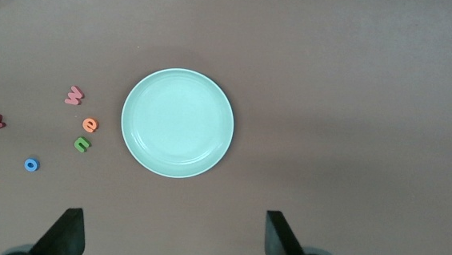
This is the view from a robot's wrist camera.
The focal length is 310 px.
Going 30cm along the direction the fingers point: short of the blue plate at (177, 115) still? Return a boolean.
True
